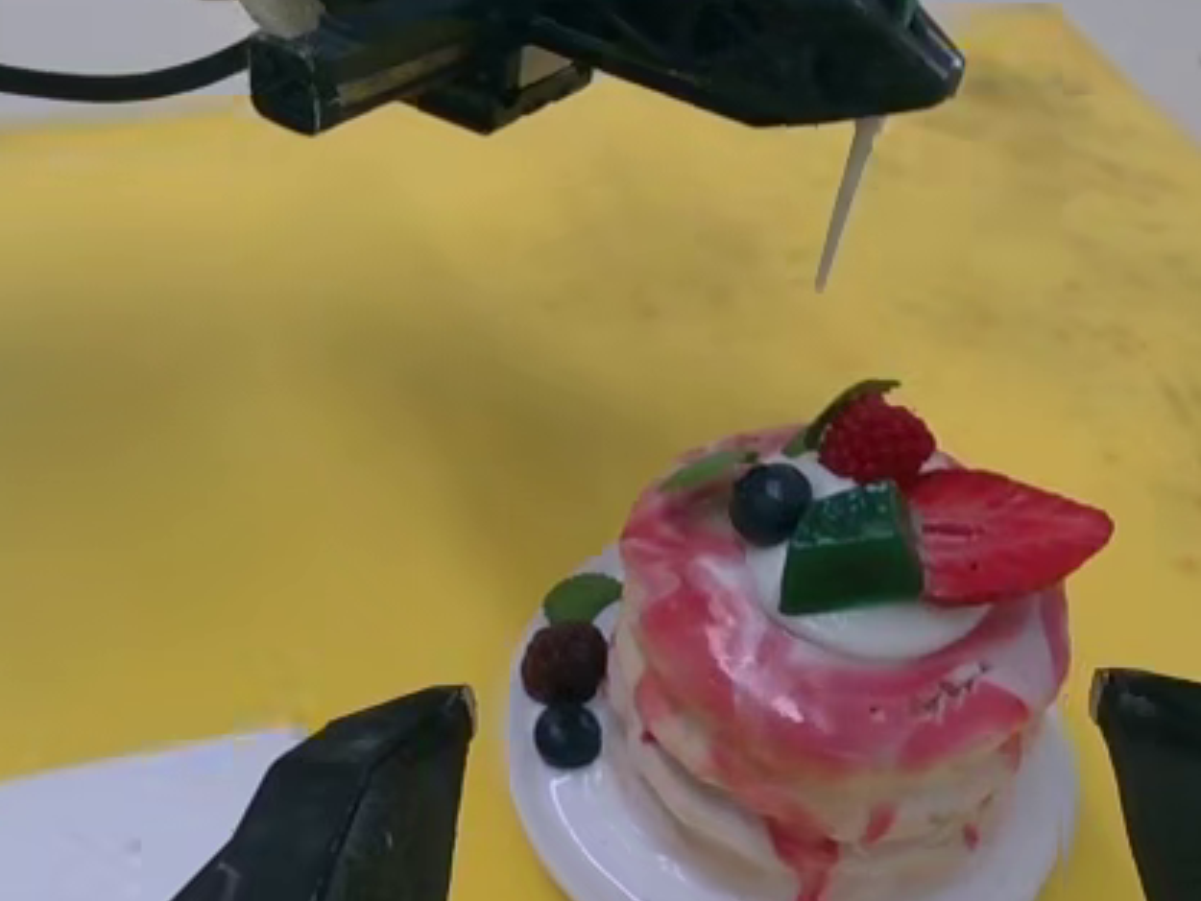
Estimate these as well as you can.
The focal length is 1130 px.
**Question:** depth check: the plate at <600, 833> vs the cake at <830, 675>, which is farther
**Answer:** The plate

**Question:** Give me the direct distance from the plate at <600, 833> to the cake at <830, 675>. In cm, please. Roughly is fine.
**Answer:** 7 centimeters

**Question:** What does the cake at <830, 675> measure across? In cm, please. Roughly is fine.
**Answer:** 9 centimeters

